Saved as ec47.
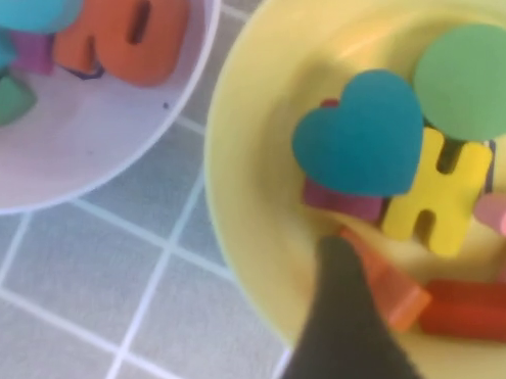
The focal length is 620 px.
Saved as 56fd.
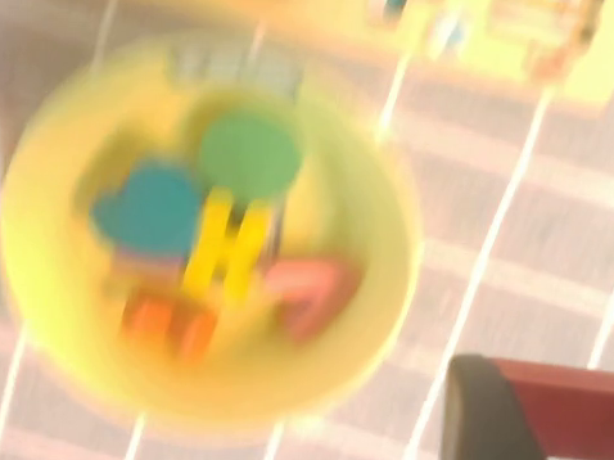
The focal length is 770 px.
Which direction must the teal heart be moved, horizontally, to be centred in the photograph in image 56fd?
Right.

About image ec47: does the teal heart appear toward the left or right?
Right.

